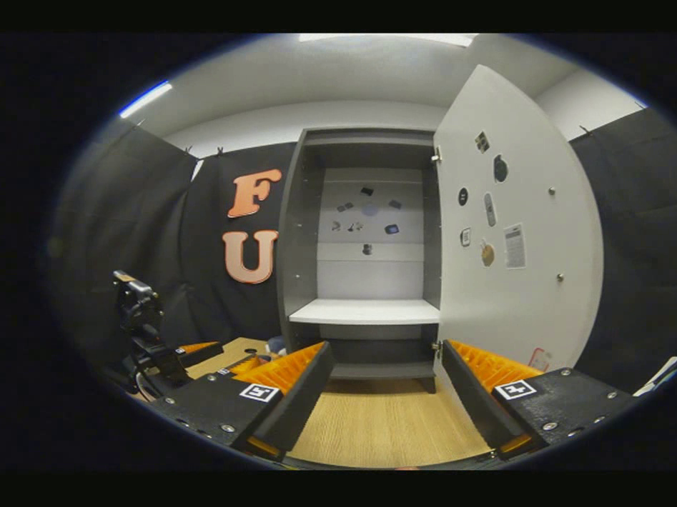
**closer one? the spot at [414, 228] / the wooden table @ [383, 423]
Reply in plain English.**
That's the wooden table @ [383, 423].

**How much is the distance from the wooden table @ [383, 423] to the spot at [542, 123]? Reply in plain English.**
I get 656 mm.

**what's the gap in depth from the spot at [354, 399] to the spot at [364, 113]
Reply in plain English.**
The gap is 1144 mm.

**Could you estimate how far the spot at [562, 260] is from the camera? Reply in plain English.**
Maybe 117 mm.

**For the spot at [542, 123] and the spot at [349, 369], which is farther from the camera? Reply in plain English.**
Farther: the spot at [349, 369]

